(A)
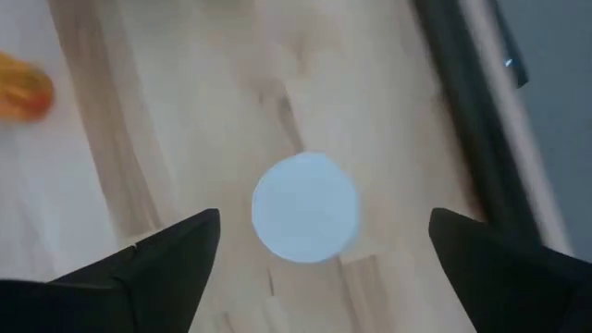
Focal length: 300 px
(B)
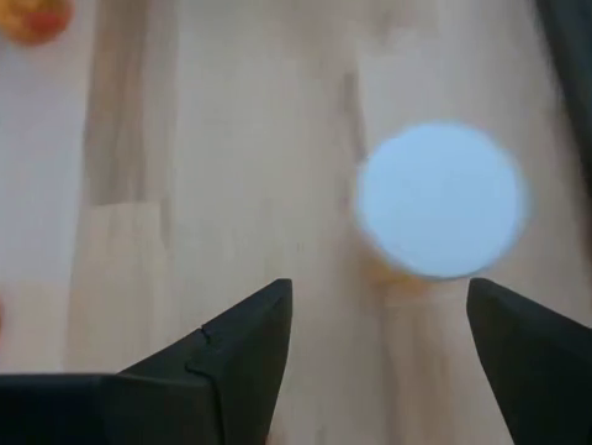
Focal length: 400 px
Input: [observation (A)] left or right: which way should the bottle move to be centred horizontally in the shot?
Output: right
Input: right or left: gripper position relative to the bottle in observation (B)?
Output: right
